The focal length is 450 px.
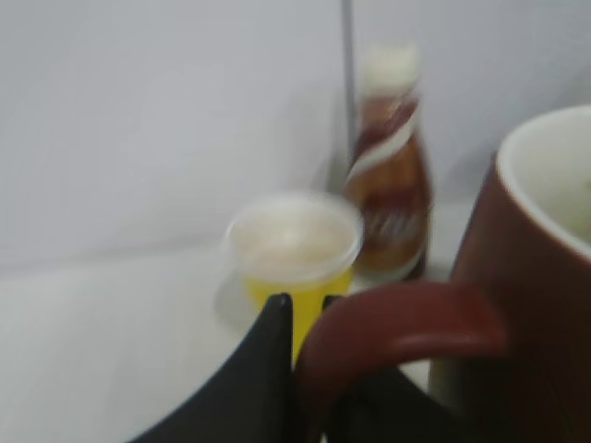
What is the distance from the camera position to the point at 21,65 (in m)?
0.353

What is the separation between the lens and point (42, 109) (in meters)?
0.371

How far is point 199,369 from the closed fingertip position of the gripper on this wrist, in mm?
203

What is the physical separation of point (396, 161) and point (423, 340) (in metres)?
0.255

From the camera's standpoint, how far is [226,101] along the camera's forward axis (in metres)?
0.394

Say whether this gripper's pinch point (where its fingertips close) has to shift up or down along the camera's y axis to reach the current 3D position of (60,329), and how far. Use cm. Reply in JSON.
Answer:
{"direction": "down", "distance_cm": 5.6}

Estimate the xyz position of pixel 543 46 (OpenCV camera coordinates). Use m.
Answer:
(0.228, -0.147, 0.422)

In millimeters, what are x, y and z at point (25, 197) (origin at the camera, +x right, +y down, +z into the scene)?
(-237, -8, 402)

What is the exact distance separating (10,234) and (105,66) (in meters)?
0.181

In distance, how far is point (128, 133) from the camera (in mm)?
392

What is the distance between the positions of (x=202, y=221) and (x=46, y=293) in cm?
14.3

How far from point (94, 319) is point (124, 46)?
212 millimetres

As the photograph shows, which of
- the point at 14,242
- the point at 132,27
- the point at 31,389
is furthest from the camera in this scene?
the point at 14,242

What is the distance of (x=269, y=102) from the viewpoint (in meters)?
0.401

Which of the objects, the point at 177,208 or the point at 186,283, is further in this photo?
the point at 177,208

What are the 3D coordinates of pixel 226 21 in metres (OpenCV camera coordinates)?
(-0.054, -0.146, 0.361)

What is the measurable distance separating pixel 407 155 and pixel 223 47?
0.570 feet

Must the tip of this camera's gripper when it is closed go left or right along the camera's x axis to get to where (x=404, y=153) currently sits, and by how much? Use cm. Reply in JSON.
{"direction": "right", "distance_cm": 7.3}

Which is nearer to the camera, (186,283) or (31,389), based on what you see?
(31,389)

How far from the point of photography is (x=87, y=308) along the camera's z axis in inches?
14.02

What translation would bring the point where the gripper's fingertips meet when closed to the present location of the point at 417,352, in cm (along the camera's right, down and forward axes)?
(1.7, -1.2, -4.7)

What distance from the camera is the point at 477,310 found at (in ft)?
0.256

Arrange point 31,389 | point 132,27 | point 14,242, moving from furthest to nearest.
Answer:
point 14,242 > point 132,27 > point 31,389

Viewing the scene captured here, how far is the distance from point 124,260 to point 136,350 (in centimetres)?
11.6

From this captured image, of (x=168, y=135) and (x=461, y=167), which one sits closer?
(x=168, y=135)

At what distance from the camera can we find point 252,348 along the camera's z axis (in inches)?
3.50

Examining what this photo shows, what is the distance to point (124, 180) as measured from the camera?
1.349ft
